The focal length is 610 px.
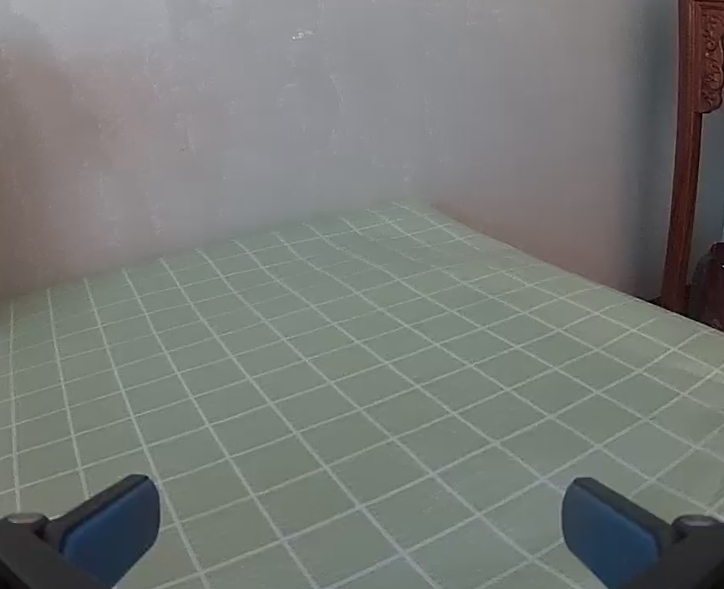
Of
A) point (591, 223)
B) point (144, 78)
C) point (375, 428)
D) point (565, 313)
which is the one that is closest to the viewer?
point (375, 428)

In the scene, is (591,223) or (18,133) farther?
(591,223)

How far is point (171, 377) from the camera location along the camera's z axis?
365 millimetres

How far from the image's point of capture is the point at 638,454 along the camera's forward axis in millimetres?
257

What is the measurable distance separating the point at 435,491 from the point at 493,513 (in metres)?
0.028

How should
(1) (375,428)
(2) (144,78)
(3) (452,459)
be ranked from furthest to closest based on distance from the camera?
(2) (144,78), (1) (375,428), (3) (452,459)

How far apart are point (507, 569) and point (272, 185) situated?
492 millimetres

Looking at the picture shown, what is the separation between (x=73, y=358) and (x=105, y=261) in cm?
19.5

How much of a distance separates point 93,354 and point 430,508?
26.5 cm

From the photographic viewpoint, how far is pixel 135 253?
580 millimetres

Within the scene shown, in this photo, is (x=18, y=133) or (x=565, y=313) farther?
(x=18, y=133)

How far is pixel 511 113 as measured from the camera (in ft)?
2.444

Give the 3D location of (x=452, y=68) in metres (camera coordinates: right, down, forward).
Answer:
(0.104, -0.263, 0.687)

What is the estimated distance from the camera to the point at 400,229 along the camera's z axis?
595mm

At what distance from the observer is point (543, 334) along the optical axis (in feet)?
1.228

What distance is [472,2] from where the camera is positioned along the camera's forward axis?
26.49 inches

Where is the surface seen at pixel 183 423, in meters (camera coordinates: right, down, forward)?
(-0.096, 0.068, 0.318)

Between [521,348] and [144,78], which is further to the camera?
[144,78]

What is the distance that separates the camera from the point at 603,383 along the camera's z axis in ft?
1.038

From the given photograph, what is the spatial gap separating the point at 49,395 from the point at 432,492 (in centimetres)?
24.7

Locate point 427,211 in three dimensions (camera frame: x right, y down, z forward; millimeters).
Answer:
(69, -87, 650)

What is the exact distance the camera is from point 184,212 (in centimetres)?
59.0

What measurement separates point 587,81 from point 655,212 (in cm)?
27.7
